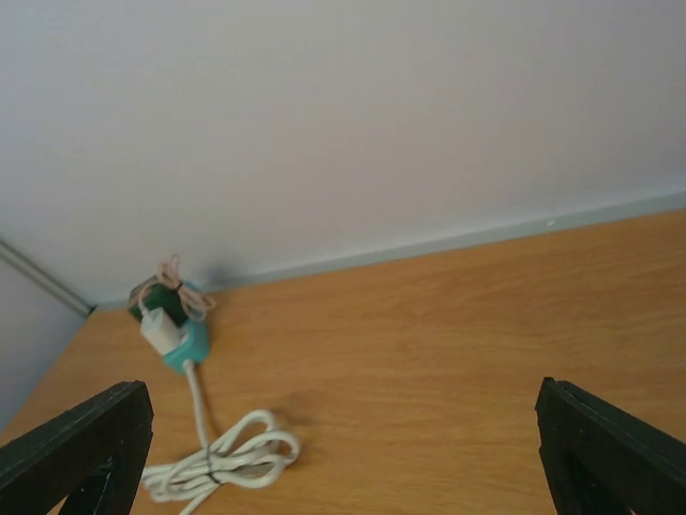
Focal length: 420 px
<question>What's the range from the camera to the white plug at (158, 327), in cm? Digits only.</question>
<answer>51.4</answer>
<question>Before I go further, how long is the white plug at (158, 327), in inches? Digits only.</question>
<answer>2.3</answer>
